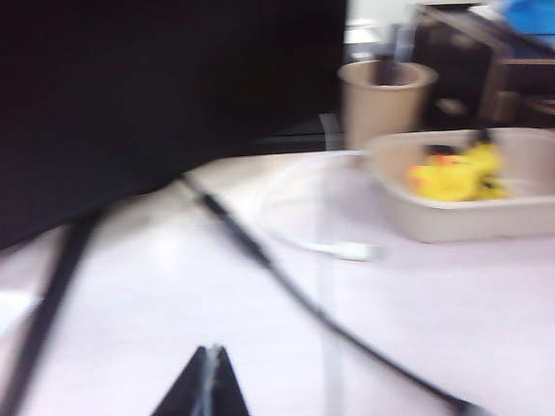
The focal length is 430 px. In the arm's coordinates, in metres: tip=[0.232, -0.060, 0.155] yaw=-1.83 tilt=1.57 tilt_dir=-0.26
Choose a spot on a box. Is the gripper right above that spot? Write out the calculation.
Box: pixel (449, 219)
Spot straight below the gripper: below the picture
Gap right in the picture ≈ 0.139 m
Gap up in the picture ≈ 0.192 m
Picture right, in the arm's axes = (cos(yaw), sin(yaw)) = (cos(-1.83), sin(-1.83)) = (-0.256, -0.967)
Picture up, in the arm's axes = (-sin(yaw), cos(yaw)) = (0.967, -0.256)
Move = gap right * picture right + gap up * picture up = 0.139 * (-0.256, -0.967) + 0.192 * (0.967, -0.256) = (0.150, -0.184) m
Target = tip + move = (0.232, -0.060) + (0.150, -0.184) = (0.382, -0.244) m
Distance to move = sqrt(0.150^2 + (-0.184)^2) = 0.237 m
Lined up (within 0.02 m)? 0.237 >= 0.02, so no
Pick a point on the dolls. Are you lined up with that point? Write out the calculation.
Dolls: pixel (454, 174)
Spot straight below the gripper: below the picture
Gap right in the picture ≈ 0.160 m
Gap up in the picture ≈ 0.241 m
Picture right, in the arm's axes = (cos(yaw), sin(yaw)) = (cos(-1.83), sin(-1.83)) = (-0.256, -0.967)
Picture up, in the arm's axes = (-sin(yaw), cos(yaw)) = (0.967, -0.256)
Move = gap right * picture right + gap up * picture up = 0.160 * (-0.256, -0.967) + 0.241 * (0.967, -0.256) = (0.192, -0.216) m
Target = tip + move = (0.232, -0.060) + (0.192, -0.216) = (0.424, -0.276) m
Distance to move = sqrt(0.192^2 + (-0.216)^2) = 0.289 m
Lined up (within 0.02 m)? 0.289 >= 0.02, so no
